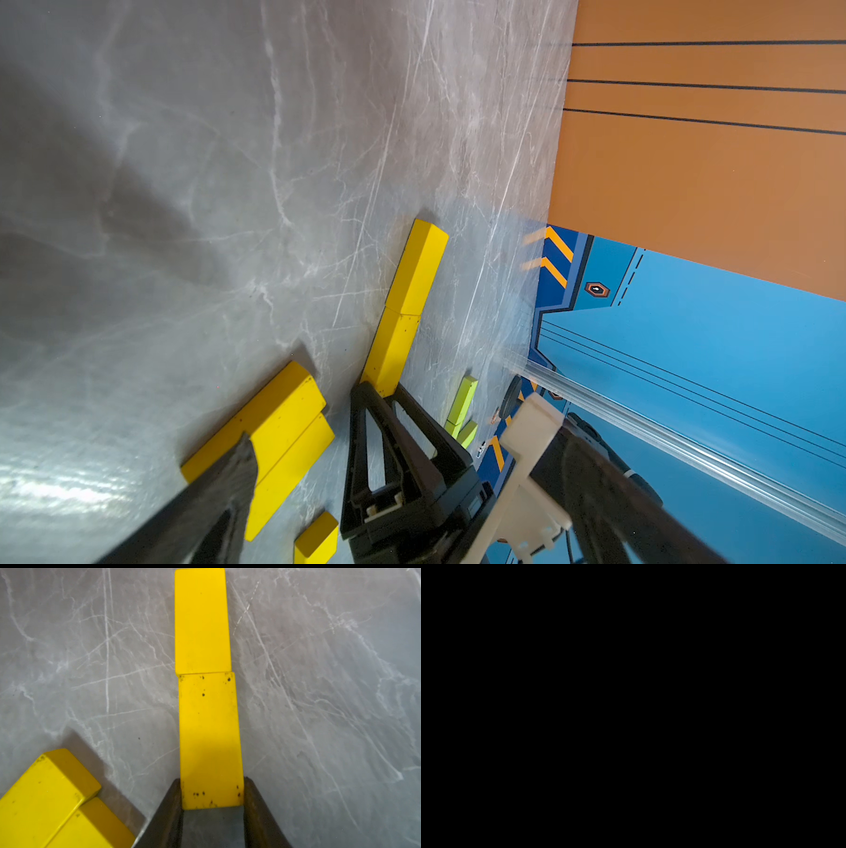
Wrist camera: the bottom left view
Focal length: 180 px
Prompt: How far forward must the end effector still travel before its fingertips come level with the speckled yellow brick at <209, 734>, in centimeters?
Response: 0.9 centimeters forward.

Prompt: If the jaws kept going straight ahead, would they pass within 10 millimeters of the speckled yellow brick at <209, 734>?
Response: no

